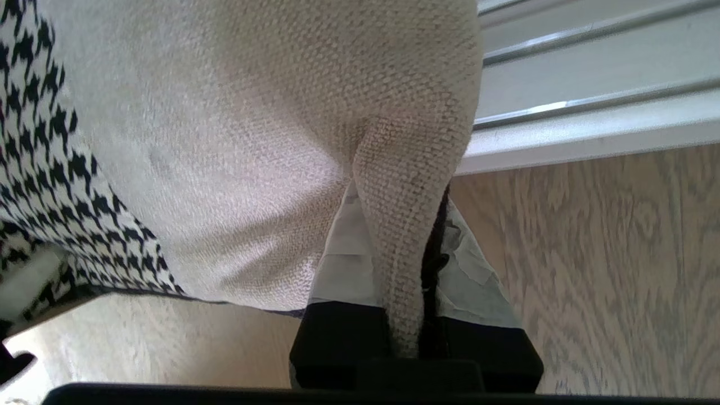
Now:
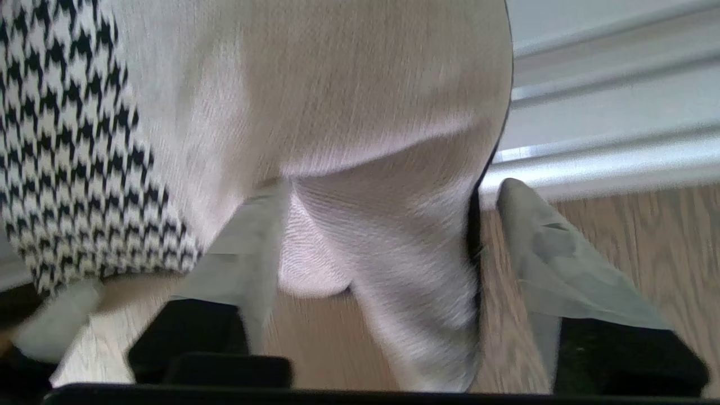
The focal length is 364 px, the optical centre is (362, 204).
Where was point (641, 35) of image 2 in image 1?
out of view
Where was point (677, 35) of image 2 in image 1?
out of view
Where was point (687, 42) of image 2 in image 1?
out of view
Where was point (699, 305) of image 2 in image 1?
out of view
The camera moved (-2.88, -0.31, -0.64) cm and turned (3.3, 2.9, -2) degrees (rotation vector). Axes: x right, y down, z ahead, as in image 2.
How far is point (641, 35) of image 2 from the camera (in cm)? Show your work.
Same point in image 1: out of view, so can't triangulate
Depth by eye ≈ 21.8 cm
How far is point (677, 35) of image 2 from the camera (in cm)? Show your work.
Same point in image 1: out of view, so can't triangulate
Depth by eye ≈ 21.3 cm
